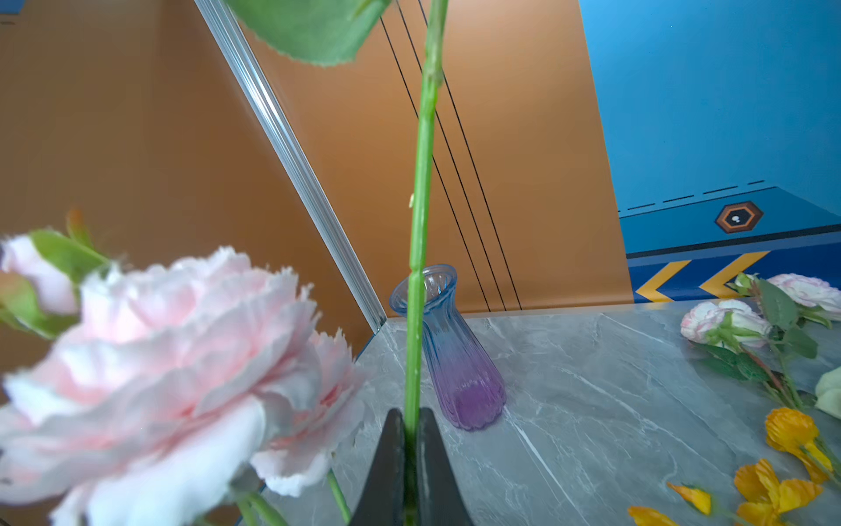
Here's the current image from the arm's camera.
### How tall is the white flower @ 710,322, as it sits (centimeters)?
As it sits, the white flower @ 710,322 is 5.4 cm tall.

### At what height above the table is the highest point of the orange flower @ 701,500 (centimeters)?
The top of the orange flower @ 701,500 is 9.2 cm above the table.

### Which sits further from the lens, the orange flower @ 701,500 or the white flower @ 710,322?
Comparing the orange flower @ 701,500 and the white flower @ 710,322, the more distant object is the white flower.

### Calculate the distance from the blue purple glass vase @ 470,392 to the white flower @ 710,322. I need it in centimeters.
The 3D distance between the blue purple glass vase @ 470,392 and the white flower @ 710,322 comes to 31.6 cm.

